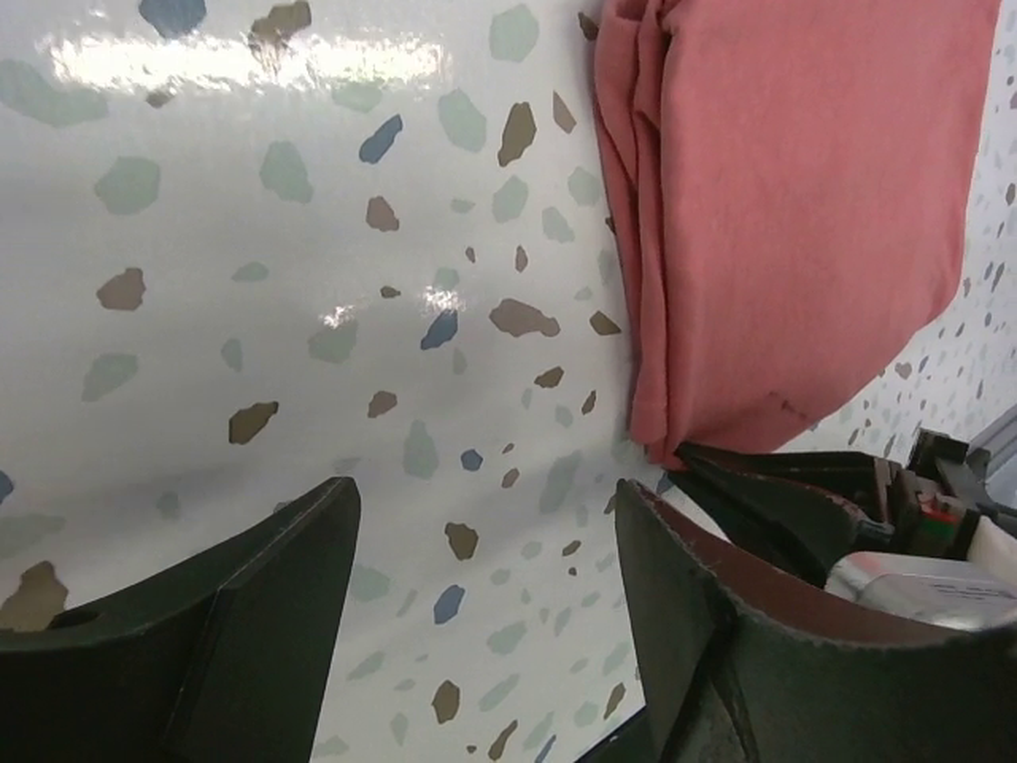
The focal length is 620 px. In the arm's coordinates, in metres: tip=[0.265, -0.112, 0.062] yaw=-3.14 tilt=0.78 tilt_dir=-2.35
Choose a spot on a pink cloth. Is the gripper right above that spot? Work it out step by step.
Pink cloth: pixel (788, 142)
Spot straight below the gripper: (385, 419)
Gap right in the image ≈ 0.163 m
Gap up in the image ≈ 0.086 m
Image right, in the arm's axes = (cos(yaw), sin(yaw)) = (cos(-3.14), sin(-3.14)) = (-1.000, -0.002)
Image up, in the arm's axes = (-sin(yaw), cos(yaw)) = (0.002, -1.000)
Move = gap right × image right + gap up × image up = 0.163 × (-1.000, -0.002) + 0.086 × (0.002, -1.000) = (-0.163, -0.086) m
Goal = tip + move = (0.265, -0.112) + (-0.163, -0.086) = (0.102, -0.198) m
Length of the move = √((-0.163)² + (-0.086)²) = 0.184 m
Lined up (within 0.02 m)? 0.184 ≥ 0.02, so no
